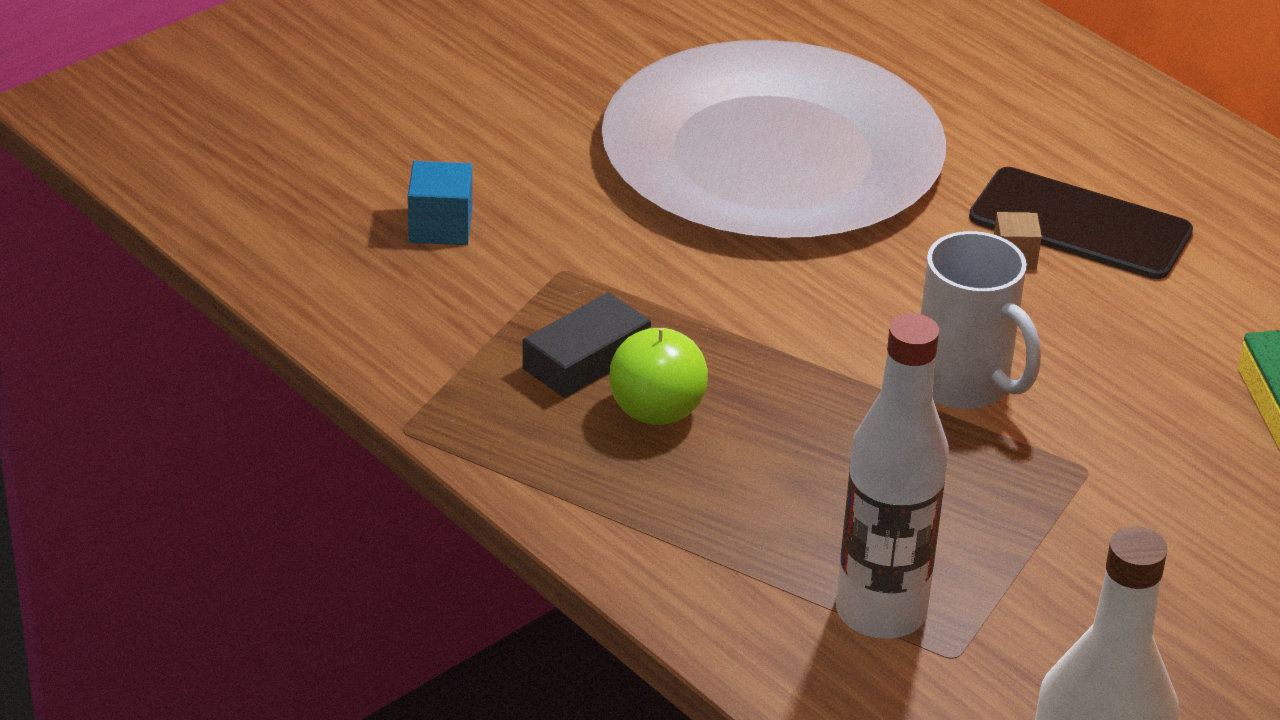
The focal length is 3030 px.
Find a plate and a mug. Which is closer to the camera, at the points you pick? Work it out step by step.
Plate: pixel (774, 138), depth ≈ 237.8 cm
Mug: pixel (978, 319), depth ≈ 208.4 cm
Comparison: 208.4 < 237.8
Closer to the camera: mug
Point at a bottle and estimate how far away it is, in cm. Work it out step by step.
Location: (895, 492)
Edges: (849, 469), (944, 481)
Size in the image = √((944 − 849)² + (481 − 469)²) = 96 px
Actual size ≈ 5.9 cm
Distance = focal length × actual size ÷ size in the image = 3030 × 5.9 ÷ 96 = 186.2 cm
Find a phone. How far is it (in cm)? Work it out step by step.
Location: (1087, 222)
Edges: (982, 192), (1181, 252)
Size in the image = √((1181 − 982)² + (252 − 192)²) = 208 px
Actual size ≈ 15.9 cm
Distance = focal length × actual size ÷ size in the image = 3030 × 15.9 ÷ 208 = 231.6 cm
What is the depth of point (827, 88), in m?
2.43
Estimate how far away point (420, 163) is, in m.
2.27
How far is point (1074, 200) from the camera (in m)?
2.32
